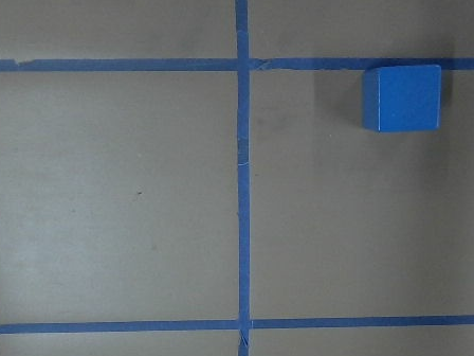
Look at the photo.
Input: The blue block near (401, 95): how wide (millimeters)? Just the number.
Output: 61
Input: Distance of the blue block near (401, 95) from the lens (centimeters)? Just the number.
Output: 38.1
